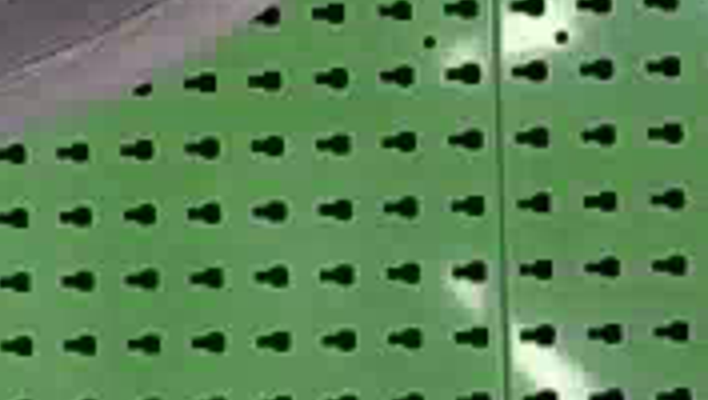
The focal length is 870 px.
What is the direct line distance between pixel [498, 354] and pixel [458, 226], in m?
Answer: 0.099m
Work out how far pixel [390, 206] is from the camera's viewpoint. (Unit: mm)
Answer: 690mm
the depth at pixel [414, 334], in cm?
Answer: 69.4cm
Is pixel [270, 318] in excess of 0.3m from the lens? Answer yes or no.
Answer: yes
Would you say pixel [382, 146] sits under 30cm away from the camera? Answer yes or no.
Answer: no
